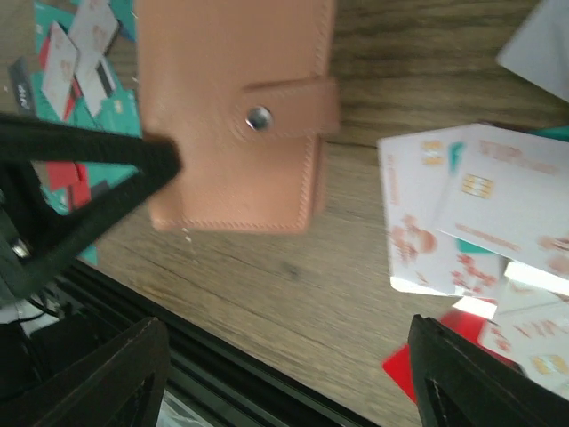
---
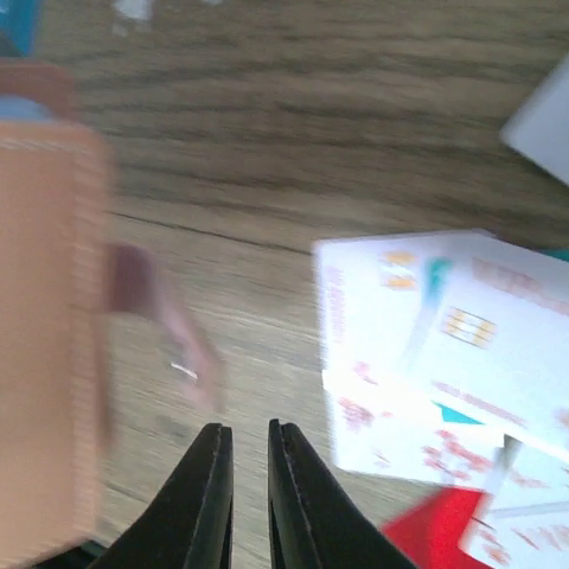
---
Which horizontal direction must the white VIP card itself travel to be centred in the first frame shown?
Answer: right
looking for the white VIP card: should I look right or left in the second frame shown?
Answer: right
